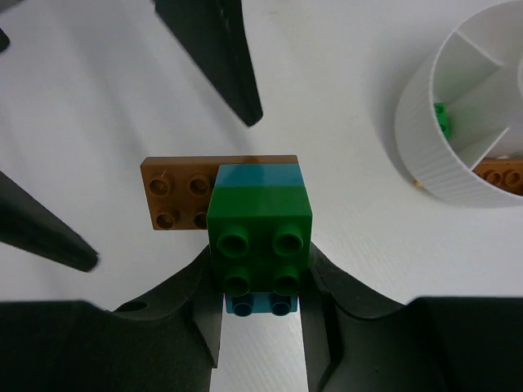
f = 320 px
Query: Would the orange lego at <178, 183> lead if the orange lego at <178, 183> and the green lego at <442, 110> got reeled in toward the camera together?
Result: Yes
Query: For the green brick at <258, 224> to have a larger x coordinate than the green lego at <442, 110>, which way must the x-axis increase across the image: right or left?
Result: Left
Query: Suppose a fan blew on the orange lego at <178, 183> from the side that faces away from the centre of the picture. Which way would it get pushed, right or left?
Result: Right
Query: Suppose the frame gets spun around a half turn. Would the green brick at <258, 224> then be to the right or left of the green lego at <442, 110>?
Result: Right
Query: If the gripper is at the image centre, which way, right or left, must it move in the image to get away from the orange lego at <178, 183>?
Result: Right
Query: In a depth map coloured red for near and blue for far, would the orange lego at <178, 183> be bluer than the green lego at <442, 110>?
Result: No
